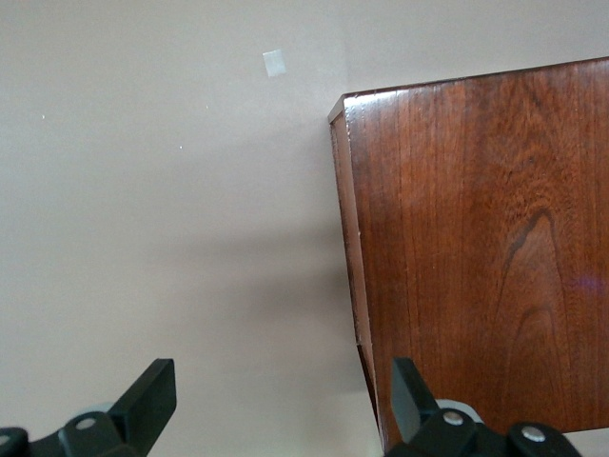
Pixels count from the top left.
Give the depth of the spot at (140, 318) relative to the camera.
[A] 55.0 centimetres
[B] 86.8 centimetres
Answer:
[A]
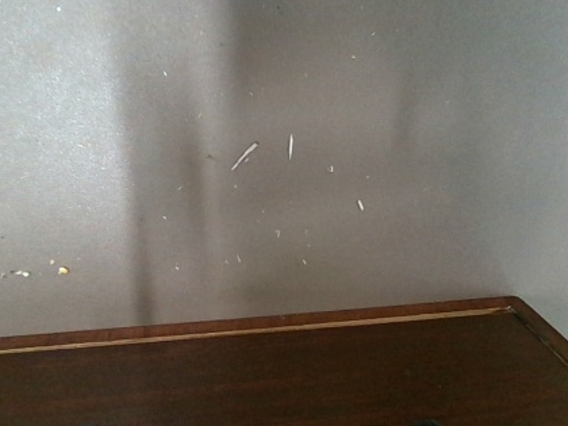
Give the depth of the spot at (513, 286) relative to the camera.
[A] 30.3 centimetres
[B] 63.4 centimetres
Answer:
[A]
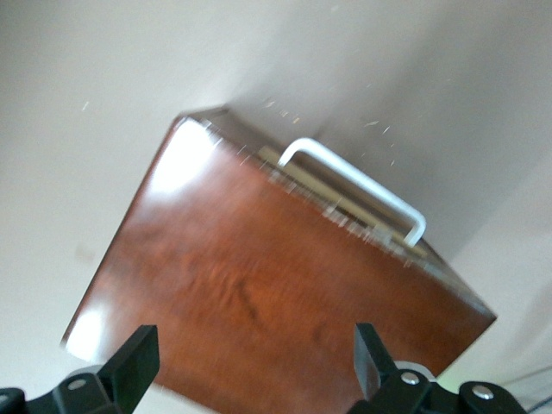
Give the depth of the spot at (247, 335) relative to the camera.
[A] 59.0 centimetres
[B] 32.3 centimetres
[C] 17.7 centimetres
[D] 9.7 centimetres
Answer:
[B]
